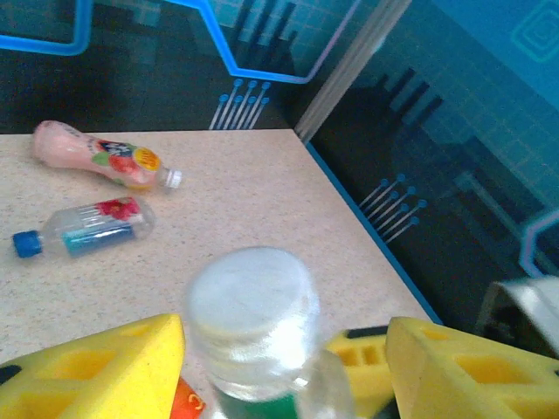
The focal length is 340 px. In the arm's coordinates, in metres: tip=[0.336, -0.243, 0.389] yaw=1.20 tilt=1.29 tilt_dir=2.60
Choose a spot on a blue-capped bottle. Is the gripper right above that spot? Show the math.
Blue-capped bottle: at (88, 229)
Spot straight below the gripper: below the picture
Error right in the picture ≈ -0.105 m
Error up in the picture ≈ 0.236 m
Picture right, in the arm's axes = (cos(yaw), sin(yaw)) = (cos(1.20), sin(1.20)) = (0.362, 0.932)
Picture up, in the arm's axes = (-sin(yaw), cos(yaw)) = (-0.932, 0.362)
Move = error right × picture right + error up × picture up = -0.105 × (0.362, 0.932) + 0.236 × (-0.932, 0.362) = (-0.258, -0.012) m
Target = tip + move = (0.336, -0.243) + (-0.258, -0.012) = (0.078, -0.255) m
Distance to move = √((-0.258)² + (-0.012)²) = 0.258 m
Lined up (within 0.02 m)? 0.258 ≥ 0.02, so no
